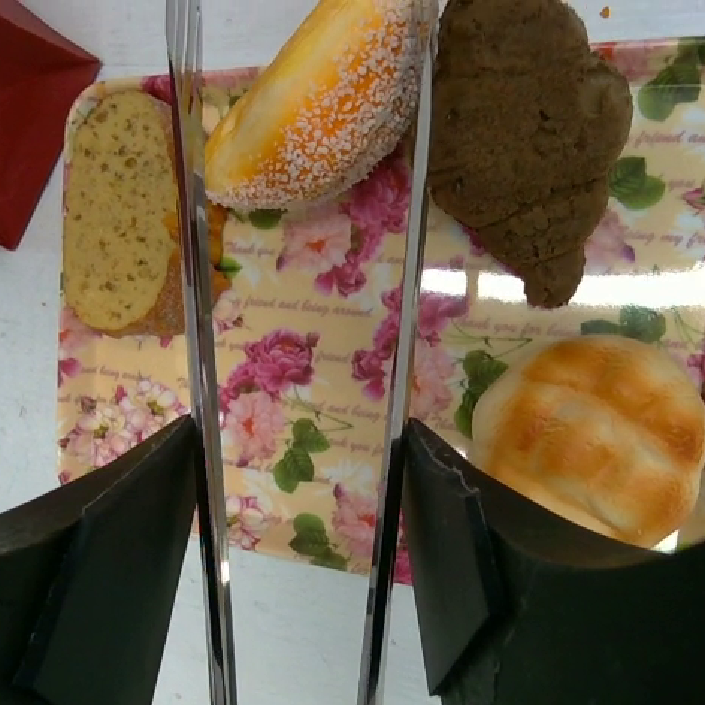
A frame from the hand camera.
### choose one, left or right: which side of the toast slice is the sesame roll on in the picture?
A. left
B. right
B

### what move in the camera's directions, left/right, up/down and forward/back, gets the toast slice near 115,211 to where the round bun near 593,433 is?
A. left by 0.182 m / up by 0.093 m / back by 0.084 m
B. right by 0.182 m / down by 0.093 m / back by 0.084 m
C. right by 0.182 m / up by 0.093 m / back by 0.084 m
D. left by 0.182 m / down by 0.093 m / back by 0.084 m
B

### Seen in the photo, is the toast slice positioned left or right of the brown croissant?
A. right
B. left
B

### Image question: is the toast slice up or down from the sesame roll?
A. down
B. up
A

